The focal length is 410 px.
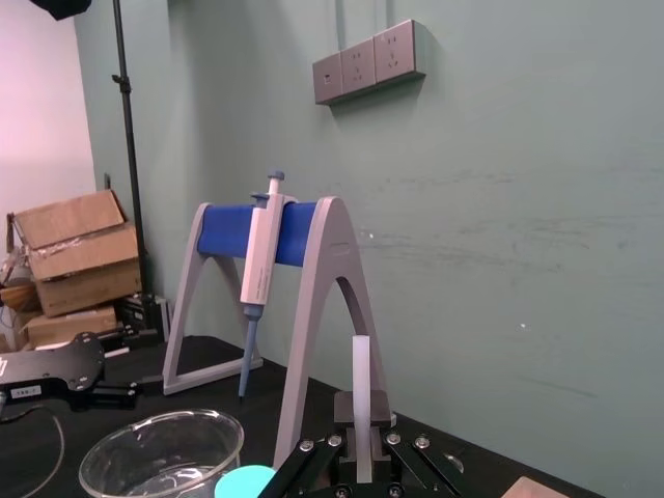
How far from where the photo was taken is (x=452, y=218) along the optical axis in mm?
723

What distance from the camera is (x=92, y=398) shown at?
14.23 inches

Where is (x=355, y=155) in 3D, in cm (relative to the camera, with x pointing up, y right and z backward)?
(21.4, 4.1, -87.0)

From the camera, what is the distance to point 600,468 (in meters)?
0.598

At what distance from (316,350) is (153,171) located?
112.7 centimetres

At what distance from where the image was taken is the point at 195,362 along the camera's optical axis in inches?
28.51

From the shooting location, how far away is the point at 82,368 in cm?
37.3

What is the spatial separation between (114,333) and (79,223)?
146.0 cm

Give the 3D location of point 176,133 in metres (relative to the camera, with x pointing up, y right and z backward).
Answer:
(0.444, -0.577, -1.475)

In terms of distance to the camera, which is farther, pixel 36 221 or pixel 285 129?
pixel 36 221

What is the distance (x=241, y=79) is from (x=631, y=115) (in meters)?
0.946

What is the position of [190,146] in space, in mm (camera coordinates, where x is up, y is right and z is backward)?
(377, -503, -1407)

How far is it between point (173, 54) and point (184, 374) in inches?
47.66

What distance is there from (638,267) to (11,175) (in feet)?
8.538

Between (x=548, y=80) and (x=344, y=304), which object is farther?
(x=344, y=304)

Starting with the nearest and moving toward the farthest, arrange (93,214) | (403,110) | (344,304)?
(403,110) → (344,304) → (93,214)

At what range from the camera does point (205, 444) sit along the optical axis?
0.297 m

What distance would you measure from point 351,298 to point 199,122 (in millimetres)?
1128

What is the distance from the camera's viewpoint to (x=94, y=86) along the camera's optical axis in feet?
7.017

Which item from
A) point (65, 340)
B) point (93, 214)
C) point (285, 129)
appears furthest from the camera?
point (93, 214)

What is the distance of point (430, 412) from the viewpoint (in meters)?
0.809

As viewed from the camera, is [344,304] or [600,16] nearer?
[600,16]

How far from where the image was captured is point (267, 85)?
1.059m
